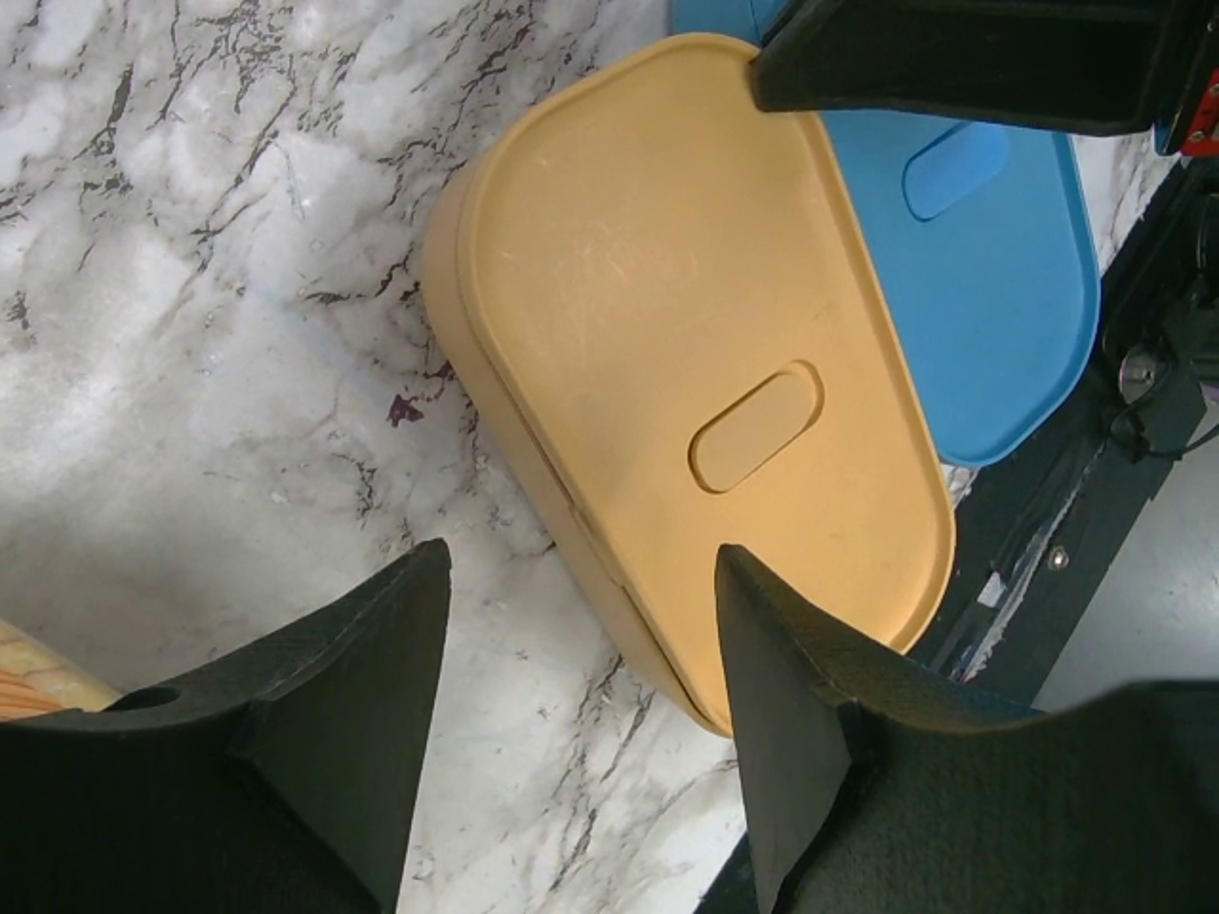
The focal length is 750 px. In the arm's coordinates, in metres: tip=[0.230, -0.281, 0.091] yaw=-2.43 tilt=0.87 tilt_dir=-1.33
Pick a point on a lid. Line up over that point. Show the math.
Lid: at (671, 294)
Spot straight below the gripper: (466, 502)
Error right in the image ≈ 0.035 m
Error up in the image ≈ 0.056 m
Image right, in the arm's axes = (cos(yaw), sin(yaw)) = (cos(-2.43), sin(-2.43)) = (-0.757, -0.653)
Image up, in the arm's axes = (-sin(yaw), cos(yaw)) = (0.653, -0.757)
Move = error right × image right + error up × image up = 0.035 × (-0.757, -0.653) + 0.056 × (0.653, -0.757) = (0.010, -0.065) m
New position = tip + move = (0.230, -0.281) + (0.010, -0.065) = (0.240, -0.346) m
Distance to move = √(0.010² + (-0.065)²) = 0.066 m
Lined up to begin with (within 0.02 m)? 0.066 ≥ 0.02, so no
